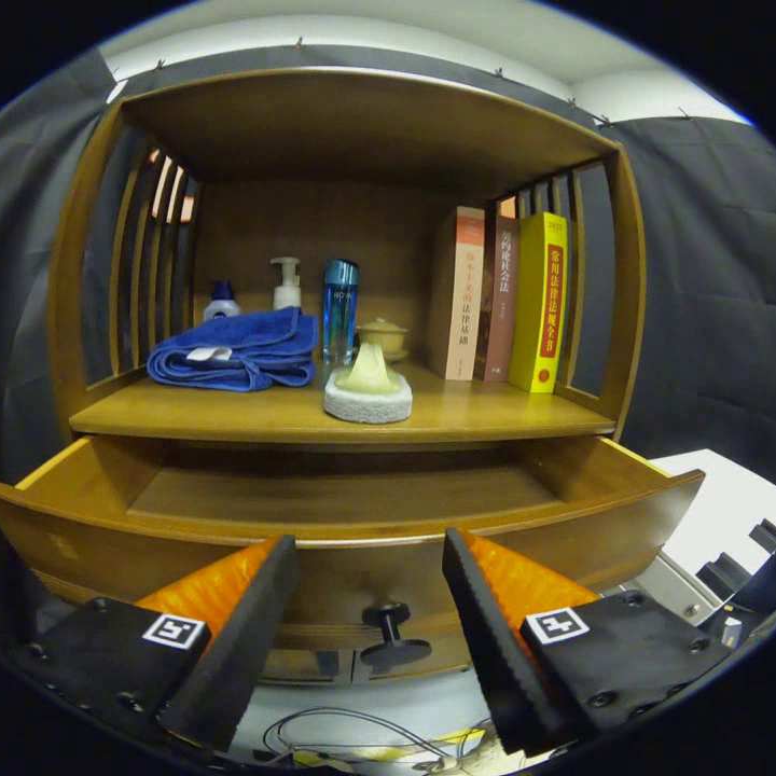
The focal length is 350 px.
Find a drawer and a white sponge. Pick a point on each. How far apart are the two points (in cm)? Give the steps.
Drawer: pixel (134, 508), depth: about 30.7 cm
White sponge: pixel (364, 407), depth: about 28.2 cm
Offset in the image plane: about 27.9 cm
Depth offset = 30.7 - 28.2 = 2.5 cm
Straight-line distance = sqrt(offset in the image plane^2 + depth offset^2) = sqrt(27.9^2 + 2.5^2) = 28.0 cm
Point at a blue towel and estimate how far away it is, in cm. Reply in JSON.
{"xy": [268, 337], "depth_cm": 38.1}
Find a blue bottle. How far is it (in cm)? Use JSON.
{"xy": [340, 271], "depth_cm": 50.4}
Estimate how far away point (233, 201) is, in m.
0.495
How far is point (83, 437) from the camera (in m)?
0.251
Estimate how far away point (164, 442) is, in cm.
41.3
